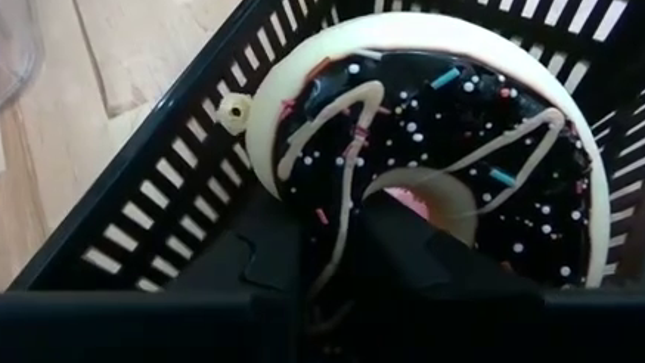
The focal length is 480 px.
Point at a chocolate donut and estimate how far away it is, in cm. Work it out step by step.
Position in the image: (408, 104)
Edges: (249, 155), (596, 147)
Size in the image = √((596 - 249)² + (155 - 147)²) = 347 px
Actual size ≈ 6.2 cm
Distance = focal length × actual size / size in the image = 480 × 6.2 / 347 = 8.6 cm
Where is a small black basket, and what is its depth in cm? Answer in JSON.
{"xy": [620, 22], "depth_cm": 12.8}
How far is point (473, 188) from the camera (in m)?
0.082
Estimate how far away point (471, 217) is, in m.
0.084
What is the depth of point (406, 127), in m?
0.079
